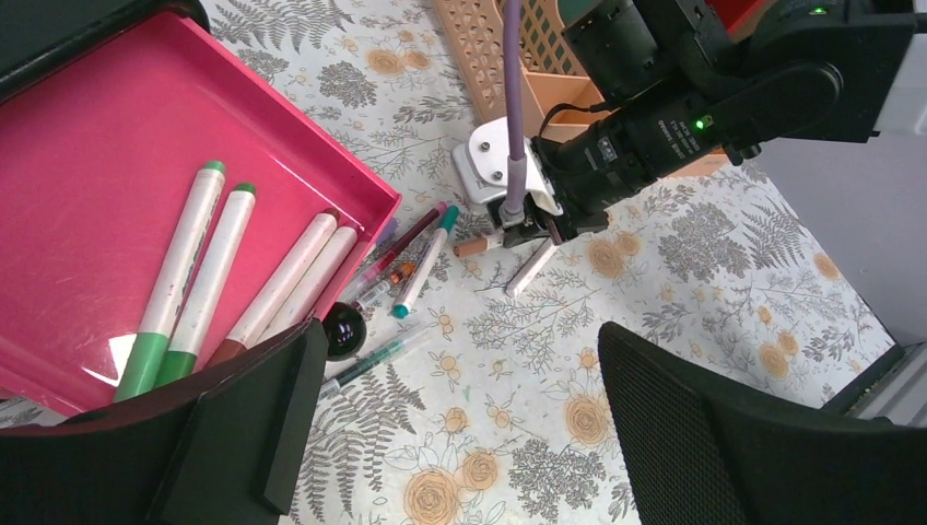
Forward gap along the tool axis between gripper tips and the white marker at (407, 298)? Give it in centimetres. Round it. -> 14 centimetres in the pointing direction.
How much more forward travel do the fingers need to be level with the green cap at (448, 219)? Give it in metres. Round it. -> Still 0.23 metres.
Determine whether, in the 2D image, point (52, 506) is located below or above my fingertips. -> Point (52, 506) appears below the fingertips in the 2D image.
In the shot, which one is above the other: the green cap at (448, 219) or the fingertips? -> In the shot, the green cap at (448, 219) is above the fingertips.
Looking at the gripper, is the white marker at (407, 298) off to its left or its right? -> Confirmed: left.
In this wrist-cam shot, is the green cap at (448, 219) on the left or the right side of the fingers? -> I'd say left.
